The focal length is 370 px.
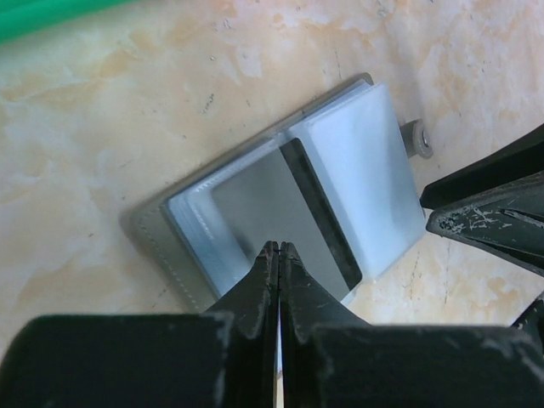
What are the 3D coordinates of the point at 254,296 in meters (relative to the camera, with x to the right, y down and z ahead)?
(-0.004, 0.022, 0.090)

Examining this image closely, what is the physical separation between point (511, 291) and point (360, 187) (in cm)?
21.1

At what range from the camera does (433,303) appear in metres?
0.253

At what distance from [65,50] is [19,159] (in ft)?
0.144

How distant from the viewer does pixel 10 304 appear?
126mm

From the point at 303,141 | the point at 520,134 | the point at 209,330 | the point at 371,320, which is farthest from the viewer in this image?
the point at 520,134

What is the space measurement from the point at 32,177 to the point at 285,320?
0.361 feet

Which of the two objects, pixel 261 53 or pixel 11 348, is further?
pixel 261 53

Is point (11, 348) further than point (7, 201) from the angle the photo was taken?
No

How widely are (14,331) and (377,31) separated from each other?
0.791ft

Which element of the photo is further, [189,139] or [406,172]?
[406,172]

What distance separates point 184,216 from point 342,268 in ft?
0.303

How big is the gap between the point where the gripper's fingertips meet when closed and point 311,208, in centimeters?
4.2

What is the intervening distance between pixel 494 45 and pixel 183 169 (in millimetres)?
298

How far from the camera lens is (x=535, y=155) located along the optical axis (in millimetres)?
184

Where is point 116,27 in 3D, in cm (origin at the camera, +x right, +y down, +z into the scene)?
(-6.2, -7.1, 14.7)

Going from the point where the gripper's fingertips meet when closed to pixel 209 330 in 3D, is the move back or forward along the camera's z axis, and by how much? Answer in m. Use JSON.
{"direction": "back", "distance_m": 0.117}

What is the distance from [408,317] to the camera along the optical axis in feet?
0.781

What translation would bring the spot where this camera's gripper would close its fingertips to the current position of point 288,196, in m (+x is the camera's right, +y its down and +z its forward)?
(0.005, -0.023, 0.028)

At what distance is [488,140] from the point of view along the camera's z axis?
0.973 feet

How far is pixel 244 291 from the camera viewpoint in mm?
94

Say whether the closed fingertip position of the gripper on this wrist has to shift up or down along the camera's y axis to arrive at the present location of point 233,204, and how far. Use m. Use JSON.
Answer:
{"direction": "up", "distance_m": 0.019}

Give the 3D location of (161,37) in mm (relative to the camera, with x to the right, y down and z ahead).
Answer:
(-47, -71, 157)

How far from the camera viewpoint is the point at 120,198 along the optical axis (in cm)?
14.6

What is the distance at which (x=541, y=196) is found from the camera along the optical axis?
16.5 cm

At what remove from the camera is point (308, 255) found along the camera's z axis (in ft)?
0.605

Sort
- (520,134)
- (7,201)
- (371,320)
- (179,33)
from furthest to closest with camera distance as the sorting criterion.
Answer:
(520,134), (371,320), (179,33), (7,201)
